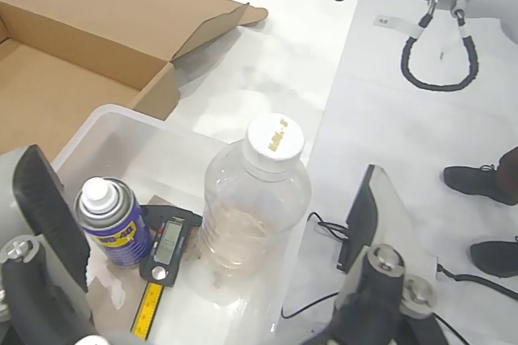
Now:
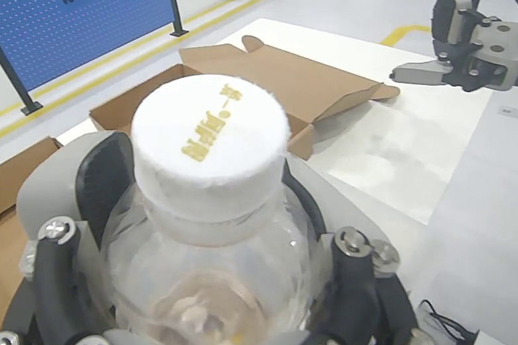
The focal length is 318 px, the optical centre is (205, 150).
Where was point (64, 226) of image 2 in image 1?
moved
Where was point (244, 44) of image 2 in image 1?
out of view
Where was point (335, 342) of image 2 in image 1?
on the gripper
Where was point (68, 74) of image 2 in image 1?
out of view
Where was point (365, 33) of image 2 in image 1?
out of view
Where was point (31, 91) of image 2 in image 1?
out of view
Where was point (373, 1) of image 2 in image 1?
out of view
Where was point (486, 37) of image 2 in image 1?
out of view
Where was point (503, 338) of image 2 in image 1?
hidden
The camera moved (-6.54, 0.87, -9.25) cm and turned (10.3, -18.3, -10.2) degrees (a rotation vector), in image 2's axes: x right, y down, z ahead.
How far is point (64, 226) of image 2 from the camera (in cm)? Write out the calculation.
Same point in image 1: it moved, so can't triangulate
Estimated depth: about 9.0 cm
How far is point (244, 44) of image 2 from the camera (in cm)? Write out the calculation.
Same point in image 1: out of view, so can't triangulate
Estimated depth: about 77.3 cm
